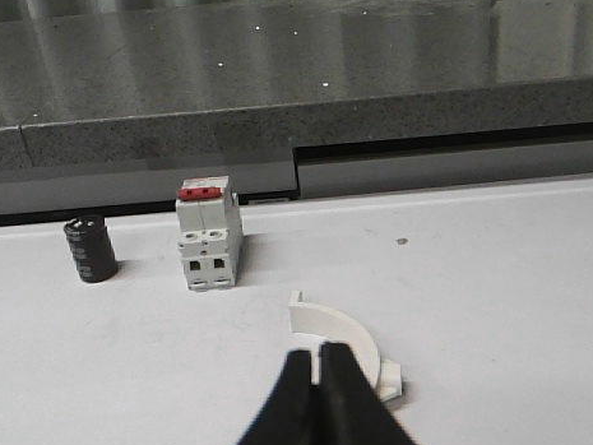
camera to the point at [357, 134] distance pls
53.8cm
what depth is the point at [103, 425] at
35.9cm
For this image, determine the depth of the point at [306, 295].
44.9cm
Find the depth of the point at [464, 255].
47.2cm
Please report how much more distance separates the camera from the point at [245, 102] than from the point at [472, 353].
17.0cm
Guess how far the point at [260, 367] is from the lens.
38.8cm
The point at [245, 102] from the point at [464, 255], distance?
22.7cm
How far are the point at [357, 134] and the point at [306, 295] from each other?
16.2cm
